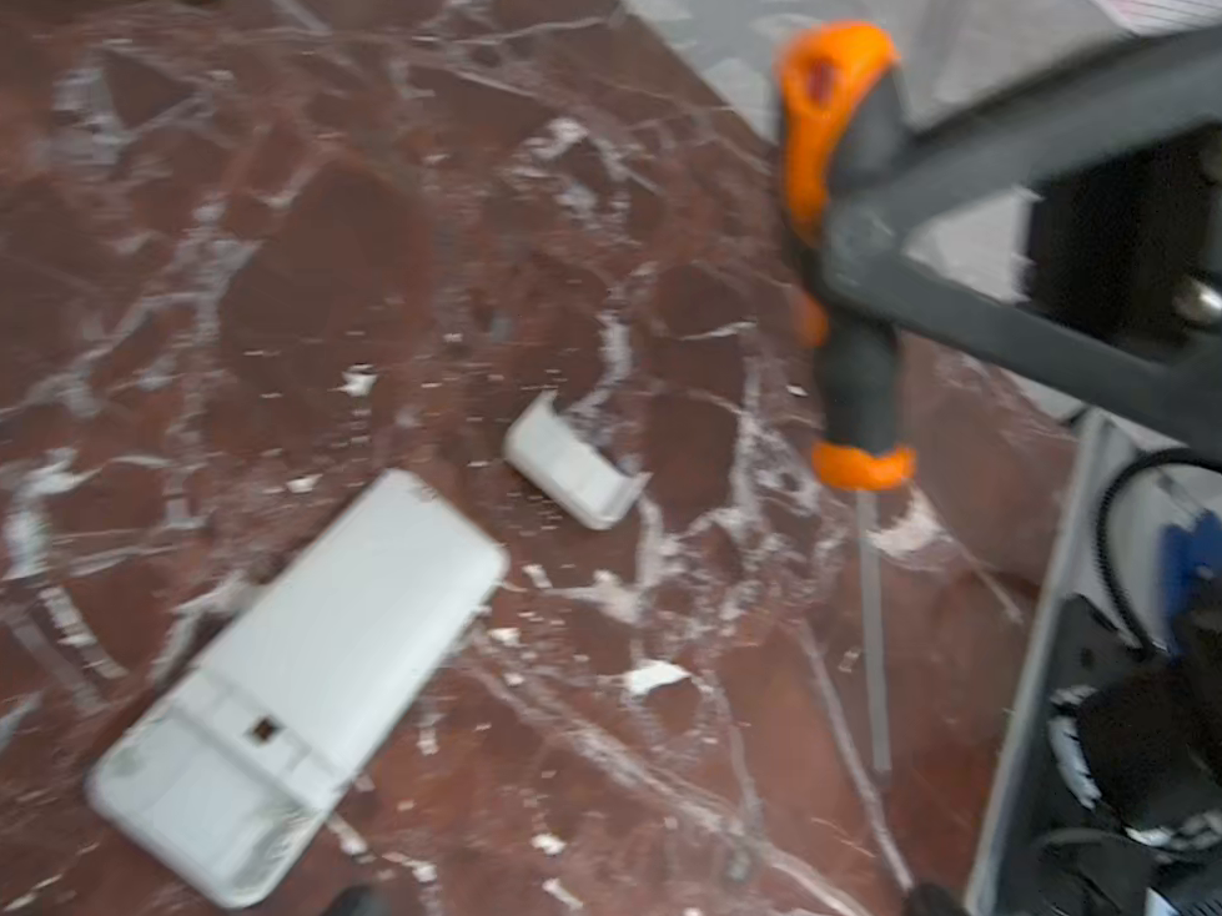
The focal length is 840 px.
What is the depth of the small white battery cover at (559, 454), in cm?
33.9
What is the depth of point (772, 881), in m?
0.303
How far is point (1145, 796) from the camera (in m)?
0.369
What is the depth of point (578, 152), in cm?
49.4
